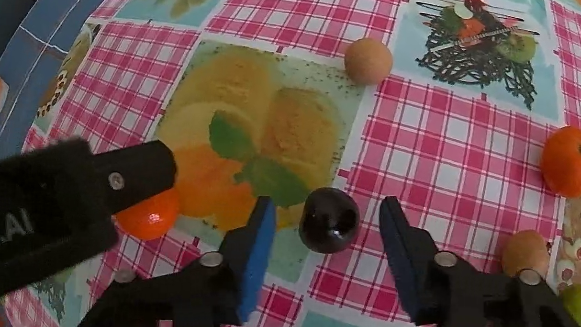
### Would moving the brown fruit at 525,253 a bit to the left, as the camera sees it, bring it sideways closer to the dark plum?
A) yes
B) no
A) yes

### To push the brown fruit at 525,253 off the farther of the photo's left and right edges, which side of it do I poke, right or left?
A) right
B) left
A) right

